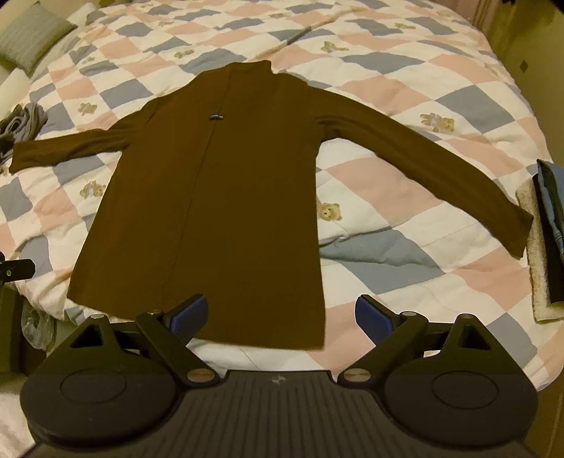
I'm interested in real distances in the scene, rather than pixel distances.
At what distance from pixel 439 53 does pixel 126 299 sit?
901 millimetres

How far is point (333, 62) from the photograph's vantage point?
53.8 centimetres

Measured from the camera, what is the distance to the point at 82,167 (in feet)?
1.629

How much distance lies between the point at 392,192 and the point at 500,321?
296 mm

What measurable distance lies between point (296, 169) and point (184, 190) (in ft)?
0.637

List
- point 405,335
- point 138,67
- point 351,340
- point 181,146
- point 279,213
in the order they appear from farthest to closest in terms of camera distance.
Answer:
point 138,67, point 181,146, point 279,213, point 351,340, point 405,335

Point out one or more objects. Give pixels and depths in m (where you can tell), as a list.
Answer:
- grey pillow [31,31]
- bed [405,246]: 0.381 m
- crumpled grey garment [21,123]
- quilt [387,92]: 0.488 m
- small dark label [216,116]: 0.486 m

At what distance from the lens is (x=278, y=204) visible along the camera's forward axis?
1.320 feet

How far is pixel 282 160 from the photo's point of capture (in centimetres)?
43.0

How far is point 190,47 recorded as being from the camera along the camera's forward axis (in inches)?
24.95

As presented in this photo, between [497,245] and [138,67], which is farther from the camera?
[138,67]

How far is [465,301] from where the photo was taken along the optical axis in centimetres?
33.7

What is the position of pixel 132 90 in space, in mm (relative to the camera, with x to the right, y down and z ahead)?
(-424, -439, 589)

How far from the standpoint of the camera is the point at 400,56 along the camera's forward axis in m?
0.515

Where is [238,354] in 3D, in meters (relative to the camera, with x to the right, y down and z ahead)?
(-0.055, 0.153, 0.337)

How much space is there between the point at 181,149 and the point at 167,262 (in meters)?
0.228

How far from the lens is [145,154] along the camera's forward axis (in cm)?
47.6

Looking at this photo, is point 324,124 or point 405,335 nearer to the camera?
point 405,335
